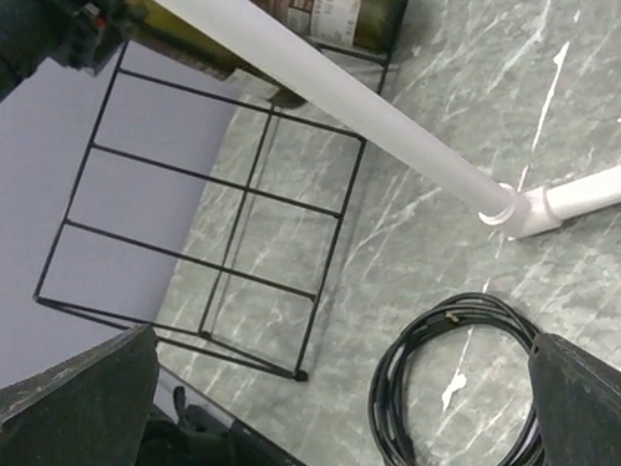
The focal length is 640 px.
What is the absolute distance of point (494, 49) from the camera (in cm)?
59.4

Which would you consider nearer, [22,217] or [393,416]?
[393,416]

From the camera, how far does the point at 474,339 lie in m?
0.508

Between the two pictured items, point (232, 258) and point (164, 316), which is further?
point (164, 316)

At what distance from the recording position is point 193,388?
77.9 cm

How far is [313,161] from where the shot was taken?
2.448 feet

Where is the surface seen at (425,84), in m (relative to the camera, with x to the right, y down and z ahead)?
(0.118, -0.150, 0.648)

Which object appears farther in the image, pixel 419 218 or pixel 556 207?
pixel 419 218

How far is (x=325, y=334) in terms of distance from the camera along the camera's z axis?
640 millimetres

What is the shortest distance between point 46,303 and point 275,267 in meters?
0.257

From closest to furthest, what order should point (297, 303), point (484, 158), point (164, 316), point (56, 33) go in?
point (56, 33)
point (484, 158)
point (297, 303)
point (164, 316)

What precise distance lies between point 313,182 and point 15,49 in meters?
0.337

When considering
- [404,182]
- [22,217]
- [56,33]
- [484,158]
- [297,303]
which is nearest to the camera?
[56,33]

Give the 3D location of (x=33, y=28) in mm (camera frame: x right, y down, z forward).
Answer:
(-203, -150, 496)

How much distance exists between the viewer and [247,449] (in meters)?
0.659

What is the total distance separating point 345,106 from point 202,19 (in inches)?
3.69

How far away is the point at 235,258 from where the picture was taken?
80.2cm

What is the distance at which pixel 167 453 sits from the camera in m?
0.600

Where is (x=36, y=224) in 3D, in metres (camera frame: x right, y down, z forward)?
(-0.333, -0.009, 0.811)

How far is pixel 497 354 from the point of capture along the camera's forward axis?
0.487 m

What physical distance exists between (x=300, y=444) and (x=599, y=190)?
364 millimetres

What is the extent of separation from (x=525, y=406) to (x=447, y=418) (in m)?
0.071

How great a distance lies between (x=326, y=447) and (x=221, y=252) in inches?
12.76
